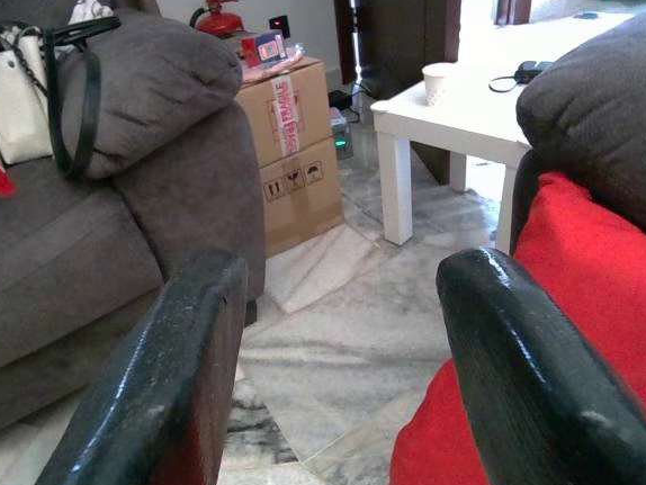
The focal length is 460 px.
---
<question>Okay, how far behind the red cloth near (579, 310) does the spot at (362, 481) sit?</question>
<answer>35.7 cm</answer>
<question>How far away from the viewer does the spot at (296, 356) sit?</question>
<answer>89.2 cm</answer>
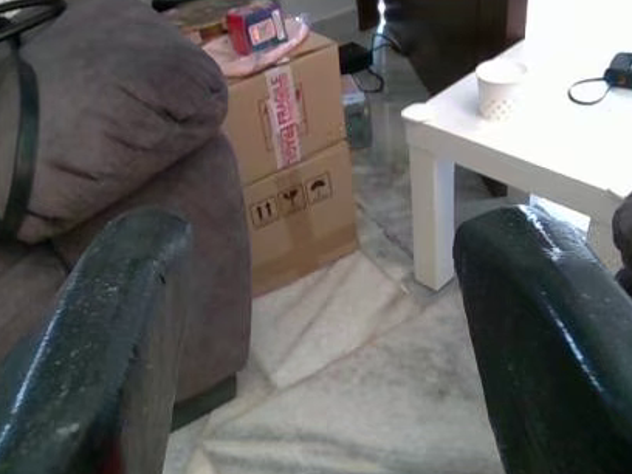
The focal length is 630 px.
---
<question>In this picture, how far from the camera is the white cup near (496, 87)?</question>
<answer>84.2 cm</answer>
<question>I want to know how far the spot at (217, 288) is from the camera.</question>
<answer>81.4 cm</answer>
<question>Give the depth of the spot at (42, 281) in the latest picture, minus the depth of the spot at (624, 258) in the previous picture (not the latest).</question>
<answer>33.1 cm</answer>
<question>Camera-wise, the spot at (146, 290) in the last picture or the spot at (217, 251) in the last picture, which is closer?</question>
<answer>the spot at (146, 290) in the last picture</answer>
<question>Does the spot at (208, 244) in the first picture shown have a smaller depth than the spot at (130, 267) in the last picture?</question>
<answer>no</answer>
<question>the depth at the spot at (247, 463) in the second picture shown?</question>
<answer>91.4 cm</answer>
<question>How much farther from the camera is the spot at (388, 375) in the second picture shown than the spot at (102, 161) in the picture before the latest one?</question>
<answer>38.0 cm</answer>
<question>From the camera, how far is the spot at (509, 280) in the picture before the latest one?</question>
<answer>8.2 cm</answer>
